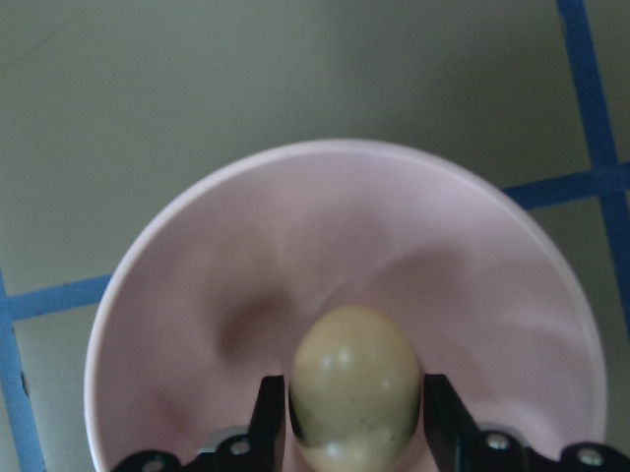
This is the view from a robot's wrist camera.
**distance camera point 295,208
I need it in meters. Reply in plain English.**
Point 295,208 has a depth from the camera of 0.141 meters.

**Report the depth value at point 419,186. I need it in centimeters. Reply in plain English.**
Measured from the camera, point 419,186 is 12.6 centimeters away.

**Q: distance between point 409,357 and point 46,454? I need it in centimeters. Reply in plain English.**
The distance of point 409,357 from point 46,454 is about 14.9 centimeters.

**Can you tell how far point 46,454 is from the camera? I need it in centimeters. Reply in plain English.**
Point 46,454 appears at a camera distance of 17.9 centimeters.

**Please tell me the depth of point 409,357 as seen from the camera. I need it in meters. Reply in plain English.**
Point 409,357 has a depth from the camera of 0.142 meters.

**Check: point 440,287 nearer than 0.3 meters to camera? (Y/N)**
Y

